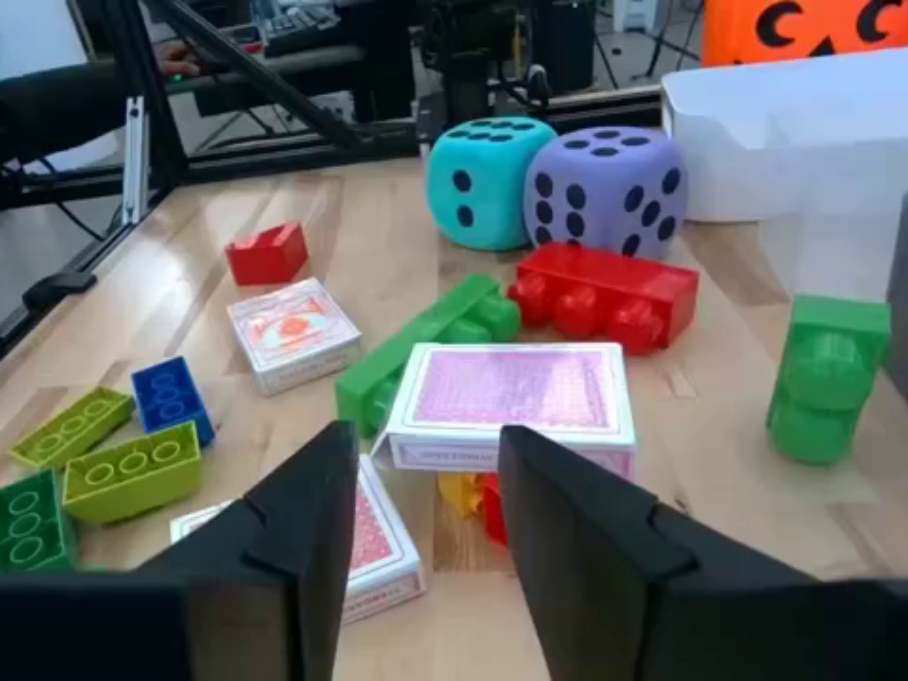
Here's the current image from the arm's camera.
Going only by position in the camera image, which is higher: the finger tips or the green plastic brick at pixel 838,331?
In the camera image, the green plastic brick at pixel 838,331 appears higher than the finger tips.
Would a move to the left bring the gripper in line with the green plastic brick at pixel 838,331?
no
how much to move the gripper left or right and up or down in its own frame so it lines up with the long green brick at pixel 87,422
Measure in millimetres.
The alignment correction needed for the long green brick at pixel 87,422 in gripper coordinates is 169 millimetres left and 107 millimetres down.
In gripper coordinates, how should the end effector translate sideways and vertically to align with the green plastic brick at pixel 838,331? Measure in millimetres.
The gripper should go 168 millimetres right and 23 millimetres down.
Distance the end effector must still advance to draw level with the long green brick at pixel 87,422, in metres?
Estimated 0.209 metres.
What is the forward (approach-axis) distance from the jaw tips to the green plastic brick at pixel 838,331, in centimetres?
Something like 12.5 centimetres.
